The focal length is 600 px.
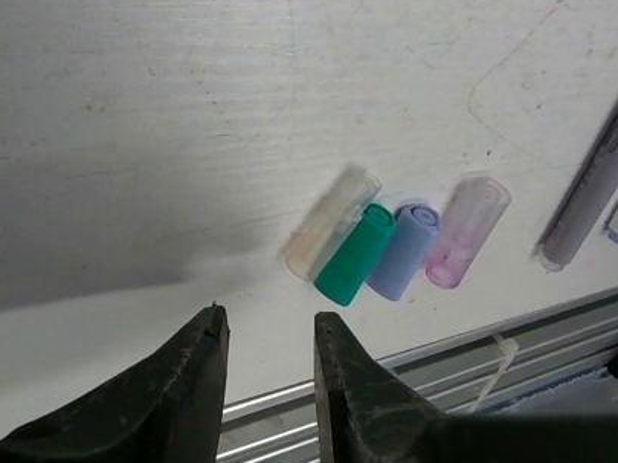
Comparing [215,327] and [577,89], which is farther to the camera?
[577,89]

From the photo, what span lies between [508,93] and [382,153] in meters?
0.038

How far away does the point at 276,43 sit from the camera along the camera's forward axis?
11.9 centimetres

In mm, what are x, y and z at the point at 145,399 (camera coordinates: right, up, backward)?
(-24, -25, -87)

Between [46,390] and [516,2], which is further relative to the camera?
[46,390]

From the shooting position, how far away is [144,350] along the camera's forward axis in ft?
0.563

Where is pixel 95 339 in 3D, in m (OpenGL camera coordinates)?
(-0.058, -0.029, -0.159)

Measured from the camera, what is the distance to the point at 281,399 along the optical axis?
9.96 inches

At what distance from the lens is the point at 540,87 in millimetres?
165

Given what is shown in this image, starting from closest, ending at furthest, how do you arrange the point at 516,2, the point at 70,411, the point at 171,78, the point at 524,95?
the point at 70,411 → the point at 171,78 → the point at 516,2 → the point at 524,95

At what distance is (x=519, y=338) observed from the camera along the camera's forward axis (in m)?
0.323

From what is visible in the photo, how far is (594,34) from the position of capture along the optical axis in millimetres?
159

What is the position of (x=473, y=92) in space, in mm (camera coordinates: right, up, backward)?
(42, 35, -154)

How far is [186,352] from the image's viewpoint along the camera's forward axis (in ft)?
0.364

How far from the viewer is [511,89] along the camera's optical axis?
16.0 centimetres

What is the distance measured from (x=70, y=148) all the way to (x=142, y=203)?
0.86 inches

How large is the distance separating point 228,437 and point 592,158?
0.593 feet

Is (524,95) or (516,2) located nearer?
(516,2)

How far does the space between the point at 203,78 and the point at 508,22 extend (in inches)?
2.92

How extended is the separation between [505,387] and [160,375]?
1.010 ft

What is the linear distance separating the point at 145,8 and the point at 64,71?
0.018 metres

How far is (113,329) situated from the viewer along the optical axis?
15.9cm

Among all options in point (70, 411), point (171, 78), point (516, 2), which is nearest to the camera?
point (70, 411)
